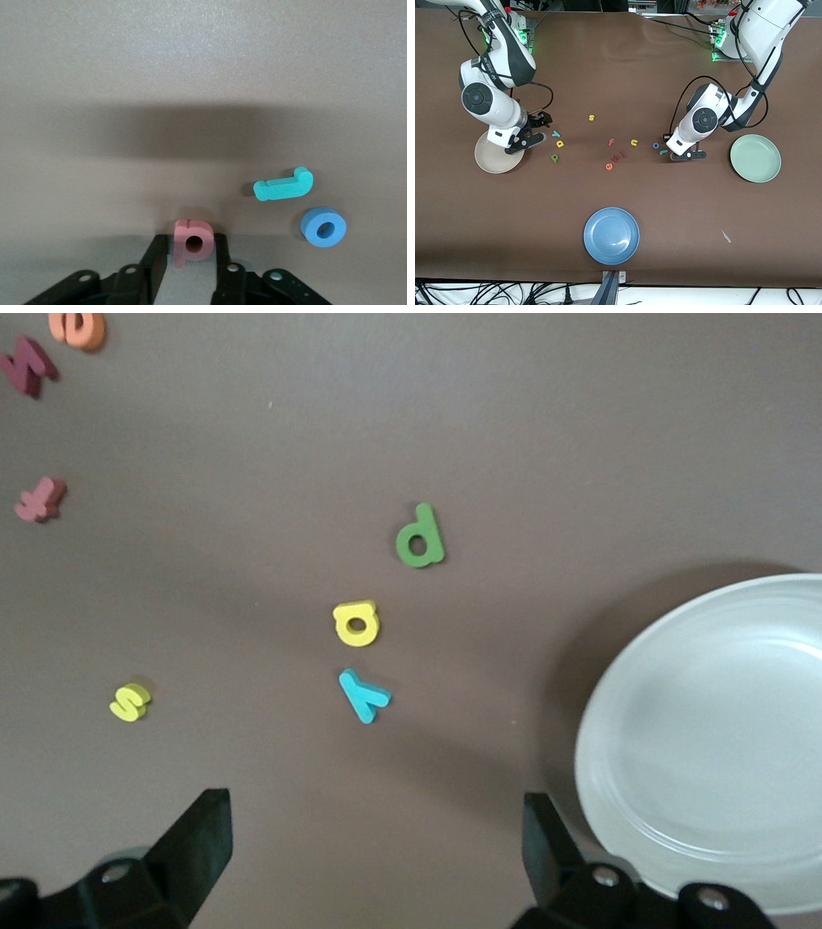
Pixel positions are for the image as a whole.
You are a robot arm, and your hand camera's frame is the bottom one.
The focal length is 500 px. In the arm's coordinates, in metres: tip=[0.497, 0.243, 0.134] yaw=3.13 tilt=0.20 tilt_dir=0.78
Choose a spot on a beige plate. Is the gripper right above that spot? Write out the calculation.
Beige plate: pixel (719, 737)
Spot straight below the gripper: (426, 664)
Error right in the image ≈ 0.168 m
Error up in the image ≈ -0.037 m
Image right, in the arm's axes = (cos(yaw), sin(yaw)) = (cos(3.13), sin(3.13)) = (-1.000, 0.012)
Image up, in the arm's axes = (-sin(yaw), cos(yaw)) = (-0.012, -1.000)
Move = error right * image right + error up * image up = 0.168 * (-1.000, 0.012) + (-0.037) * (-0.012, -1.000) = (-0.168, 0.039) m
New position = tip + move = (0.497, 0.243) + (-0.168, 0.039) = (0.329, 0.282) m
Distance to move = sqrt((-0.168)^2 + 0.039^2) = 0.172 m
Lined up (within 0.02 m)? 0.172 >= 0.02, so no
